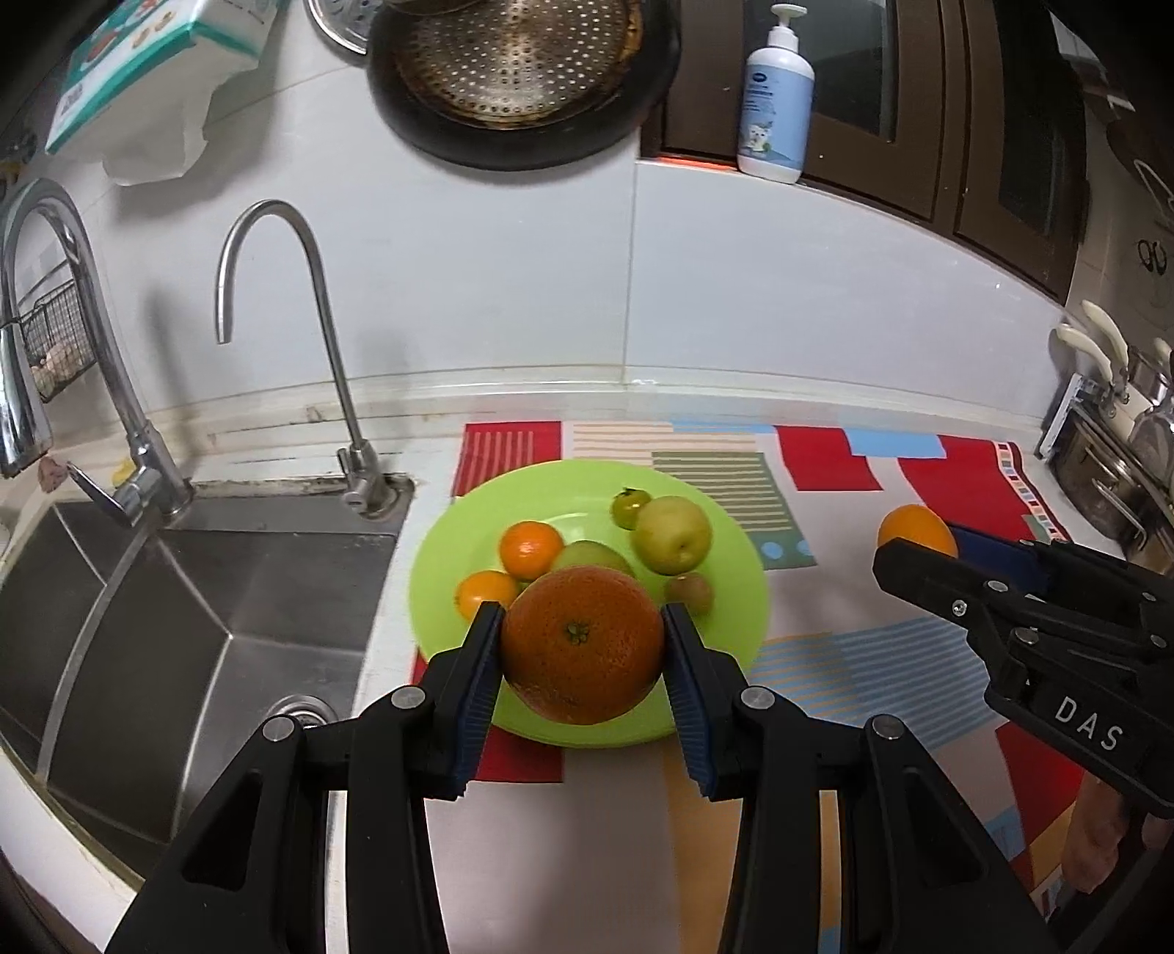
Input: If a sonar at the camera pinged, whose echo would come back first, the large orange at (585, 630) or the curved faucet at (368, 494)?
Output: the large orange
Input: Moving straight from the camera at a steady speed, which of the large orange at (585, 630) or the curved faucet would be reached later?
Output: the curved faucet
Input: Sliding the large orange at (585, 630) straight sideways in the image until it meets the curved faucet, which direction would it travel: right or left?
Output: left
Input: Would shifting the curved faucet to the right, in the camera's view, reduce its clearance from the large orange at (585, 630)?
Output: yes
